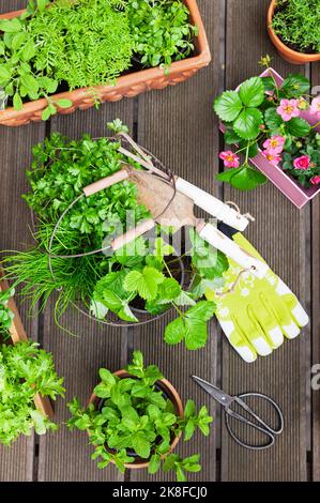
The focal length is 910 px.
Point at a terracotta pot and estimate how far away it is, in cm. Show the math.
Pixel: (170, 396)
Edges: (146, 467), (157, 381)
Span in the image = √((157 - 146)² + (467 - 381)²) = 87 px
Real span ≈ 14.2 cm
Distance from the camera = focal length × real span / span in the image = 910 × 14.2 / 87 = 148.5 cm
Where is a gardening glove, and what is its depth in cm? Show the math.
Pixel: (256, 309)
Edges: (233, 235), (274, 348)
Span in the image = √((274 - 233)² + (348 - 235)²) = 120 px
Real span ≈ 20.6 cm
Distance from the camera = focal length × real span / span in the image = 910 × 20.6 / 120 = 156.2 cm
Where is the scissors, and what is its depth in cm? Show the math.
Pixel: (241, 417)
Edges: (192, 376), (275, 436)
Span in the image = √((275 - 192)² + (436 - 376)²) = 102 px
Real span ≈ 17.3 cm
Distance from the camera = focal length × real span / span in the image = 910 × 17.3 / 102 = 154.3 cm
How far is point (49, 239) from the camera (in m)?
1.40
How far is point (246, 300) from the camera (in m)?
1.58
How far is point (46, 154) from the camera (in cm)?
140.0
